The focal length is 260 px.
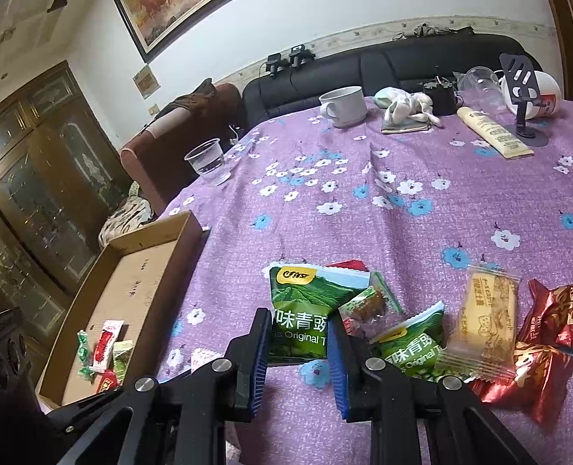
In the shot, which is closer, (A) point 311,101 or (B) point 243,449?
(B) point 243,449

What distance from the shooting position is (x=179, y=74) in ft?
5.935

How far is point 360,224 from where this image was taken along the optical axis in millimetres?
243

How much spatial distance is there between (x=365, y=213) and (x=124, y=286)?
1.125 ft

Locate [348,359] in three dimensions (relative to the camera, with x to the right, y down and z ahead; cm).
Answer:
(2.1, 4.3, 7.8)

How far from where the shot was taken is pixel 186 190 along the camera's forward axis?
1.662ft

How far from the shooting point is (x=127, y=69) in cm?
188.2

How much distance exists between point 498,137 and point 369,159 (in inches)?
7.36

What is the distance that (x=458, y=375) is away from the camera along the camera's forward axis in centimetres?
9.6

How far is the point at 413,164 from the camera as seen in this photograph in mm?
275

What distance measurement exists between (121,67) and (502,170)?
307.3 cm

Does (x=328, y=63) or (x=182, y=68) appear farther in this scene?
(x=182, y=68)

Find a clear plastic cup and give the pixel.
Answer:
[209,161]

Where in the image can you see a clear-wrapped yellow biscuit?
(487, 321)

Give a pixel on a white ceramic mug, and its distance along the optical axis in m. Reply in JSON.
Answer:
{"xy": [343, 104], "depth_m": 0.422}

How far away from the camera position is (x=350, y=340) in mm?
89

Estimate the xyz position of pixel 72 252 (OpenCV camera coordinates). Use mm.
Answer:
(-2457, 182, 2214)

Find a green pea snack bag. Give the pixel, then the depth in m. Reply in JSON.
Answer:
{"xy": [305, 308], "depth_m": 0.114}

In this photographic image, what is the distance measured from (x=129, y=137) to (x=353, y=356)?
11.226 feet

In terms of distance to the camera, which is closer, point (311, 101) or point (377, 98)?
point (377, 98)

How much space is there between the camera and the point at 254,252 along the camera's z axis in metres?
0.278
